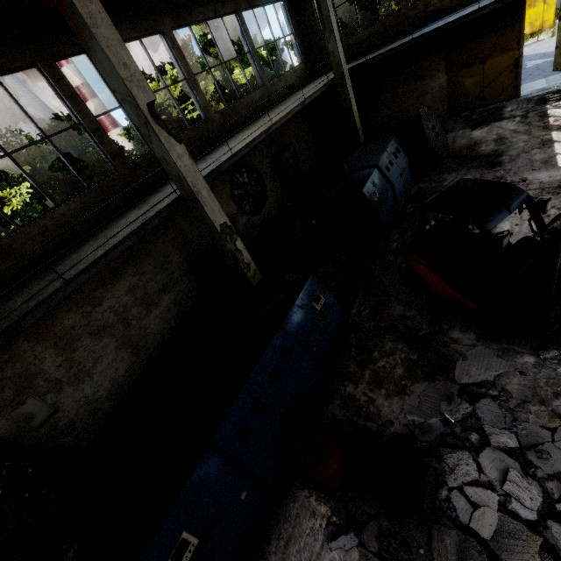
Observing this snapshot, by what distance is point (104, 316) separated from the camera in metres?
7.68

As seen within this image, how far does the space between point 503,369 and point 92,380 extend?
9.30 meters

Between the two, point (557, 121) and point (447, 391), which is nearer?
point (447, 391)

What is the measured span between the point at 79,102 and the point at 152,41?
3859 inches

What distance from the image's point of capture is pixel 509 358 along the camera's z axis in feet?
16.0

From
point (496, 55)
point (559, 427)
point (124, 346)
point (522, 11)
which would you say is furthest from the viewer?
point (496, 55)

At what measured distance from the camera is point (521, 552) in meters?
3.29

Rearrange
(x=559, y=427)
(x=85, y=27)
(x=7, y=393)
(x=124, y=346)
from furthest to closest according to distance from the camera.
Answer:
(x=124, y=346), (x=7, y=393), (x=85, y=27), (x=559, y=427)

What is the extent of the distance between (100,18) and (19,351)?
6.86m

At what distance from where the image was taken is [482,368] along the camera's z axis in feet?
16.2

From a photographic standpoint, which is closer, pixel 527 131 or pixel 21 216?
pixel 527 131

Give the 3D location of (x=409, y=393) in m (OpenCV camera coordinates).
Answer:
(2.36, 2.06, 5.12)

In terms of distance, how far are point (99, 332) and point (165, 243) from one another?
3.19 m

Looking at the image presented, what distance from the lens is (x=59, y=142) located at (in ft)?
61.1

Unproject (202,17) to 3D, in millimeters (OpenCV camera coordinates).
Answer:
(-2742, -9177, 9805)

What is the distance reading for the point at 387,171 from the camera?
9.05 metres

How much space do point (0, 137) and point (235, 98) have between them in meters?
14.1

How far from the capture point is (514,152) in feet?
31.2

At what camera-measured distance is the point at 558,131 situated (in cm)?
935

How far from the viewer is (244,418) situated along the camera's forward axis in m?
4.31

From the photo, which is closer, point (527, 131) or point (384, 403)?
point (384, 403)

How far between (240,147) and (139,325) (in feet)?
19.8

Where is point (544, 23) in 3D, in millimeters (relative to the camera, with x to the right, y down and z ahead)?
(18240, -17756, 19359)
